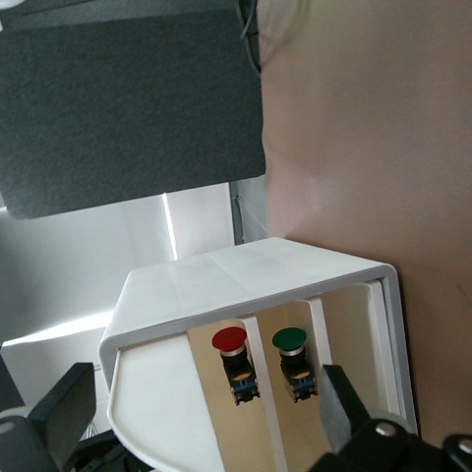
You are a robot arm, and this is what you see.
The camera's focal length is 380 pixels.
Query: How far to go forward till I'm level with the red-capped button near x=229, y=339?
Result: Along where the gripper points, the separation between its tips and the red-capped button near x=229, y=339 is 23.4 cm.
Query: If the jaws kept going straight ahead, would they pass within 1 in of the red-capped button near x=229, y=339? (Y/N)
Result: N
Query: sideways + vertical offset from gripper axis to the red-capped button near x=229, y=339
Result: In the tool frame, pointing the fingers straight at the red-capped button near x=229, y=339 calls for a shift of 0.8 cm to the right and 6.3 cm down.
